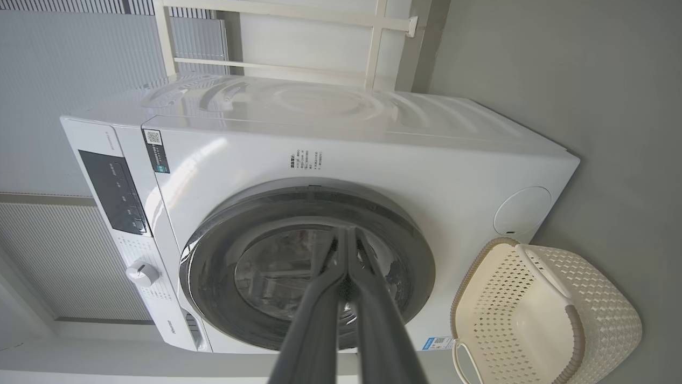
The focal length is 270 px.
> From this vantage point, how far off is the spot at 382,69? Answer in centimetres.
Around 115.2 centimetres.
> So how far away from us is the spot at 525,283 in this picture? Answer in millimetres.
I'd estimate 529 millimetres.
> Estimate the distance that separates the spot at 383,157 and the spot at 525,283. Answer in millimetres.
That's roughly 420 millimetres.
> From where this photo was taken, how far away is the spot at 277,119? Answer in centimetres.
About 40.4 centimetres from the camera.
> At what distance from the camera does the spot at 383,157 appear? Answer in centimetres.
Close to 38.7 centimetres.
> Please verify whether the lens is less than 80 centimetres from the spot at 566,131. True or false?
true
